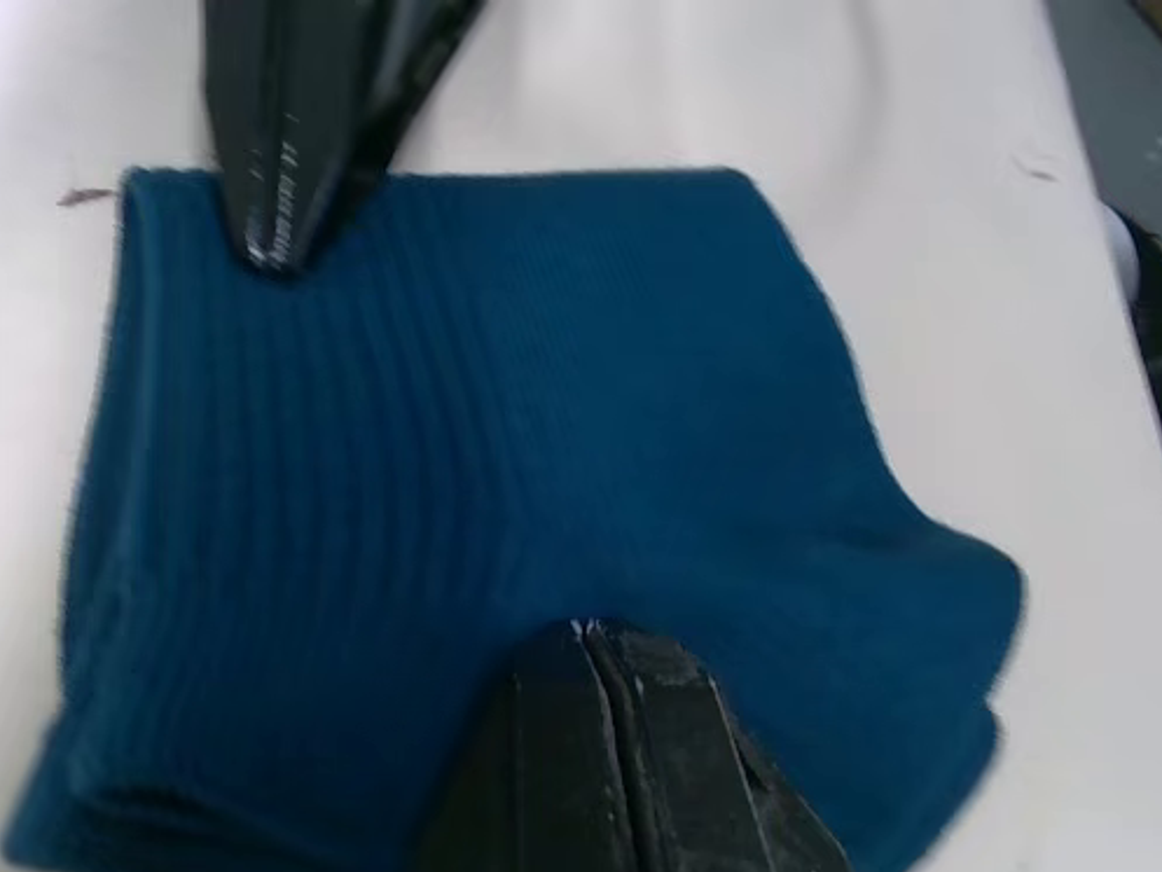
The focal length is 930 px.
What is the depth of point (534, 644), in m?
0.088
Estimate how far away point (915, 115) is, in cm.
15.5
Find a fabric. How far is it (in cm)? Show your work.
Location: (548, 398)
Edge pixels: (64, 592), (1018, 592)
Size in pixels = 1018 - 64 = 954 px
Physical size ≈ 10.8 cm
Depth = focal length * physical size / size in pixels = 930 * 10.8 / 954 = 10.5 cm
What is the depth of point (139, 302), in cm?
10.8
